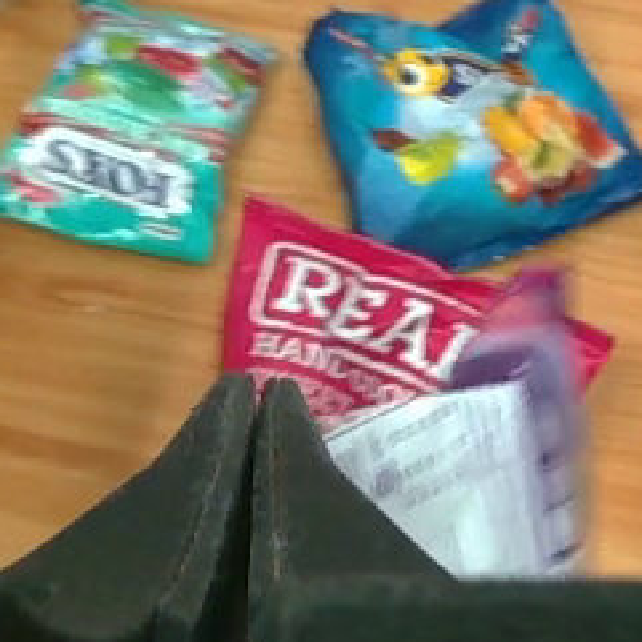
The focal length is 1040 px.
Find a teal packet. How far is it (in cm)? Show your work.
Location: (110, 158)
Edge pixels: (36, 98), (224, 159)
Size in the image = √((224 - 36)² + (159 - 98)²) = 198 px
Actual size ≈ 11.5 cm
Depth = focal length × actual size / size in the image = 1040 × 11.5 / 198 = 60.4 cm
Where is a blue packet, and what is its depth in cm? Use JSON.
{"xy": [478, 137], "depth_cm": 58.6}
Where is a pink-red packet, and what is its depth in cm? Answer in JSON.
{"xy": [342, 315], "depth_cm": 51.7}
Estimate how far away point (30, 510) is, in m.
0.532
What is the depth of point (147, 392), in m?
0.565
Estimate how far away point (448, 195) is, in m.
0.571
